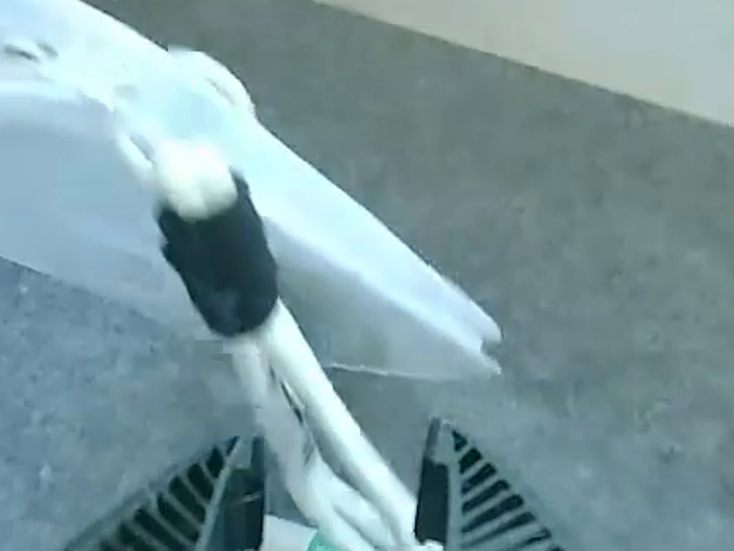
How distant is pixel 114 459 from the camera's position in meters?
0.301

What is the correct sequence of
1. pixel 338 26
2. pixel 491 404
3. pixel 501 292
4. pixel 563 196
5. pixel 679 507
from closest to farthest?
pixel 679 507
pixel 491 404
pixel 501 292
pixel 563 196
pixel 338 26

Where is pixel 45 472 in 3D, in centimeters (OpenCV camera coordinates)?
(-12.7, 7.8, 29.7)

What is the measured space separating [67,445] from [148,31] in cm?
36.2

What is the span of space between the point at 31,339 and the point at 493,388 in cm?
20.8

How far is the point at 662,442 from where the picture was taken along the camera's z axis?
29.8cm

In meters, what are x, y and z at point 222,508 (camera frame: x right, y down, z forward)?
(-0.021, 0.033, 0.108)

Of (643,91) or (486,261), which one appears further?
(643,91)

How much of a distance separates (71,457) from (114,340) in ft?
0.200

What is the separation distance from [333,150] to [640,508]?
25.8 centimetres

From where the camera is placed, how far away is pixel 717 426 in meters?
0.303

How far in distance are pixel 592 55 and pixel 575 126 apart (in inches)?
2.18

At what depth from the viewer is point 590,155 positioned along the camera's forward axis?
43.6cm

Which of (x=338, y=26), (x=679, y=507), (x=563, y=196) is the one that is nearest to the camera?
(x=679, y=507)

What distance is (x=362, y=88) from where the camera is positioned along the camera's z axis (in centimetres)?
49.9

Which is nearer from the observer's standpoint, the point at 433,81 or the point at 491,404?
the point at 491,404

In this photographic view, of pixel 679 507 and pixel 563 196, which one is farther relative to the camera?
pixel 563 196

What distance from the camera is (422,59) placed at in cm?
52.3

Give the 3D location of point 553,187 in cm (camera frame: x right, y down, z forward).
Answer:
(9.8, -4.6, 41.6)

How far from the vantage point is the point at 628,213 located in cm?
39.8

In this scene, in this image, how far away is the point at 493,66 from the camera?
1.686ft

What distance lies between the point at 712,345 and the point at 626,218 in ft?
0.281

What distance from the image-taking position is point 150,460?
300 millimetres
